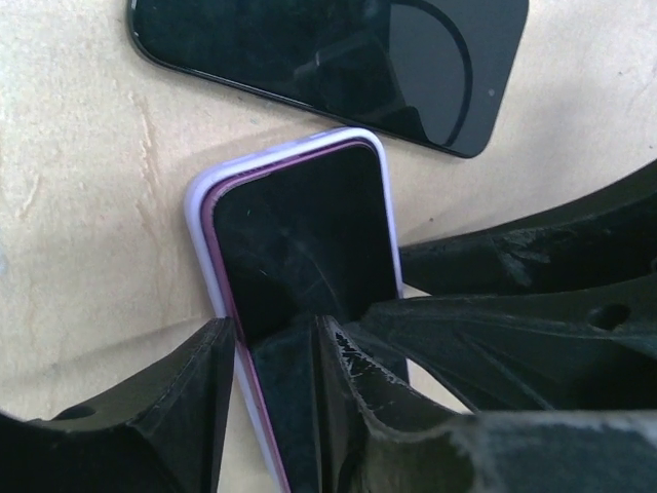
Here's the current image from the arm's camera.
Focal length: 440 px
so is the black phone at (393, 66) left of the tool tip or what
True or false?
false
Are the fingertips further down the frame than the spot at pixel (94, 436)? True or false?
false
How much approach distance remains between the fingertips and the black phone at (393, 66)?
about 2.9 in
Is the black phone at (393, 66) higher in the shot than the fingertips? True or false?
true
